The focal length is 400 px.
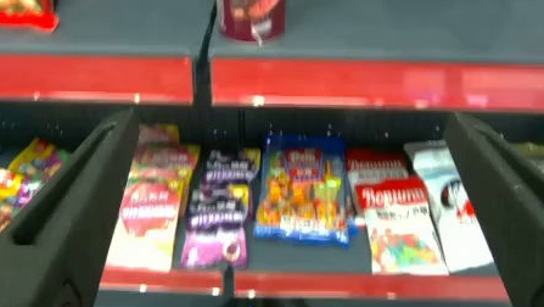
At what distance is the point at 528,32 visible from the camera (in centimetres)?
39.9

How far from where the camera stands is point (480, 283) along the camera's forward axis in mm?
674

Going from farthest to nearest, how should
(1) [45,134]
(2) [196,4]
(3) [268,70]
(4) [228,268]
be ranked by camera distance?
(1) [45,134], (4) [228,268], (2) [196,4], (3) [268,70]

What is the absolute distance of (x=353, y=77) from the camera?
36.3 centimetres

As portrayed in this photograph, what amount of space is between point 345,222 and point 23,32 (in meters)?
0.54

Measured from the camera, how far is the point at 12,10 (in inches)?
15.52

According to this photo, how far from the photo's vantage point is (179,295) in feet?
3.30

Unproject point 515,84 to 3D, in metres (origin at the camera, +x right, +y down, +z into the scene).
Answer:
(0.221, -0.063, 0.364)

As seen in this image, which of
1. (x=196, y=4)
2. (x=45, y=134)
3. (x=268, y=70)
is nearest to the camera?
(x=268, y=70)

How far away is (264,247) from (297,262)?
0.197ft

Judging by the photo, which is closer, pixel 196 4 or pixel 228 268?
pixel 196 4

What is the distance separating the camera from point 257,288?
2.208 feet

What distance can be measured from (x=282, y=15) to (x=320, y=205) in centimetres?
41.2

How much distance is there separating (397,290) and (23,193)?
0.70 meters

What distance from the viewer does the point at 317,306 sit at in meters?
1.01

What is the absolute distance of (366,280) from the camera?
0.67m

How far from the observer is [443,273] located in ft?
2.20

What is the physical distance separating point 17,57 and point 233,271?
44.3 centimetres

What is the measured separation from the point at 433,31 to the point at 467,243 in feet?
1.42

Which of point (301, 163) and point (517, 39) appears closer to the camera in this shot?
point (517, 39)

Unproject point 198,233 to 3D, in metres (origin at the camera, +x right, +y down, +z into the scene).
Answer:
(-0.126, 0.137, 0.691)

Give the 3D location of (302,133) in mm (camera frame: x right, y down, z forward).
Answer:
(62, -41, 824)

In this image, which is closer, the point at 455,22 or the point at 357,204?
the point at 455,22
